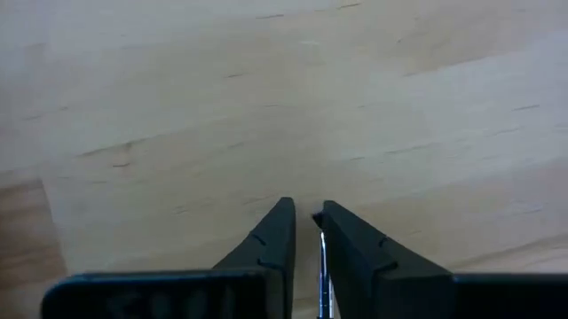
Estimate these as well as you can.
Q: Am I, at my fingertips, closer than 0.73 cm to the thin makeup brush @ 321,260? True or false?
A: false
